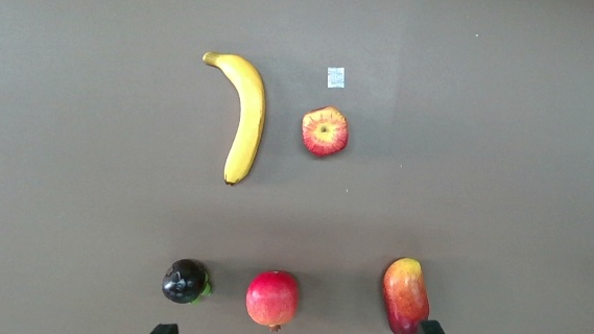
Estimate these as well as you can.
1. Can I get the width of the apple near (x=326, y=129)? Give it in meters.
Approximately 0.066 m
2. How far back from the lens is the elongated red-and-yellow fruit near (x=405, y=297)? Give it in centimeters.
Approximately 58.6 cm
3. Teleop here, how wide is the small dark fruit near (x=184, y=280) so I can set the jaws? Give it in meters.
Approximately 0.067 m
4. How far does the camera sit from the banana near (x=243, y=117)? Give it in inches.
Approximately 22.2 in
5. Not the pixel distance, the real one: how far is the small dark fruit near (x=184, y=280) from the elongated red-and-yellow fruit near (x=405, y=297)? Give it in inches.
Approximately 12.5 in
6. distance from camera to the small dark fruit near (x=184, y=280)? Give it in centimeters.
Approximately 57.2 cm
